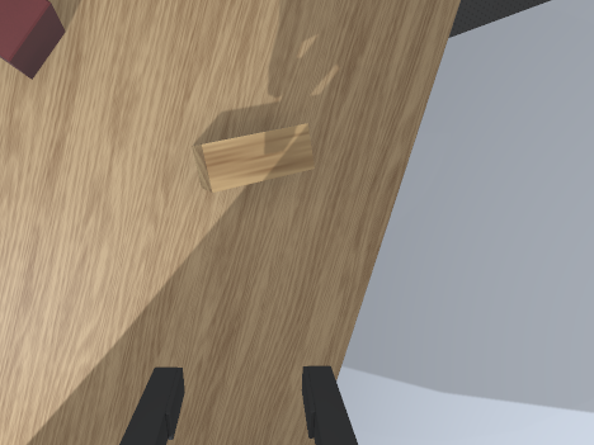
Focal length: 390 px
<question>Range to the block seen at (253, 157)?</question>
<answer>~26.8 cm.</answer>
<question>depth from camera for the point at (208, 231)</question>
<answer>~30.7 cm.</answer>
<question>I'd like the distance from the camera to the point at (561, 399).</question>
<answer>~37.4 cm.</answer>
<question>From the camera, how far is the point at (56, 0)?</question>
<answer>~24.4 cm.</answer>
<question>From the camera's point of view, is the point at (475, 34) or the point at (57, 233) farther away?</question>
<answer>The point at (475, 34).</answer>
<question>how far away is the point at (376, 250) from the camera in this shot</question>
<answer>~37.6 cm.</answer>
